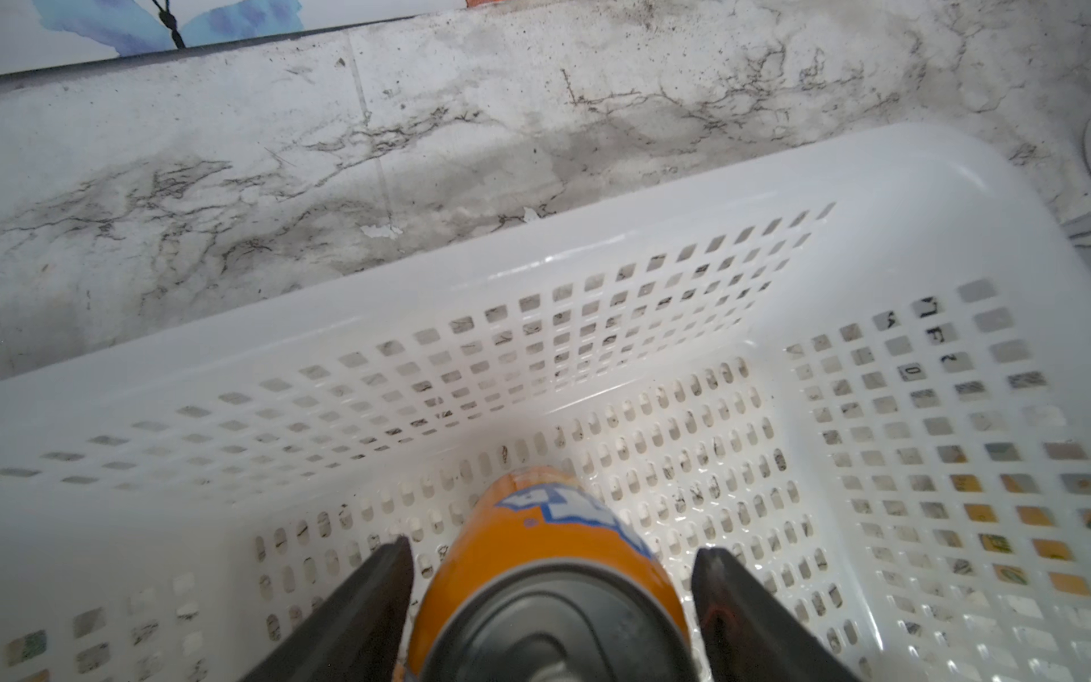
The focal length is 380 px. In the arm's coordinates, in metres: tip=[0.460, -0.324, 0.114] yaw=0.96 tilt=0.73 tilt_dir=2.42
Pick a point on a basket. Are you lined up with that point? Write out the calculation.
Basket: at (532, 253)
Where the gripper would land if lowered vertically: (551, 564)
Gap right in the picture ≈ -0.006 m
Gap up in the picture ≈ 0.074 m
Picture right, in the arm's axes = (cos(yaw), sin(yaw)) = (cos(0.96), sin(0.96)) = (0.574, 0.819)
Picture up, in the arm's axes = (-sin(yaw), cos(yaw)) = (-0.819, 0.574)
Move = gap right × picture right + gap up × picture up = -0.006 × (0.574, 0.819) + 0.074 × (-0.819, 0.574) = (-0.064, 0.038) m
Target = tip + move = (0.460, -0.324) + (-0.064, 0.038) = (0.396, -0.286) m
Distance to move = √((-0.064)² + 0.038²) = 0.074 m
Lined up (within 0.02 m)? 0.074 ≥ 0.02, so no
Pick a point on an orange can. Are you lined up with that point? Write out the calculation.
Orange can: at (532, 549)
Where the gripper would land if lowered vertically: (551, 564)
Gap right in the picture ≈ -0.005 m
Gap up in the picture ≈ 0.007 m
Picture right, in the arm's axes = (cos(yaw), sin(yaw)) = (cos(0.96), sin(0.96)) = (0.574, 0.819)
Picture up, in the arm's axes = (-sin(yaw), cos(yaw)) = (-0.819, 0.574)
Move = gap right × picture right + gap up × picture up = -0.005 × (0.574, 0.819) + 0.007 × (-0.819, 0.574) = (-0.009, 0.000) m
Target = tip + move = (0.460, -0.324) + (-0.009, 0.000) = (0.451, -0.324) m
Distance to move = √((-0.009)² + 0.000²) = 0.009 m
Lined up (within 0.02 m)? 0.009 < 0.02, so yes
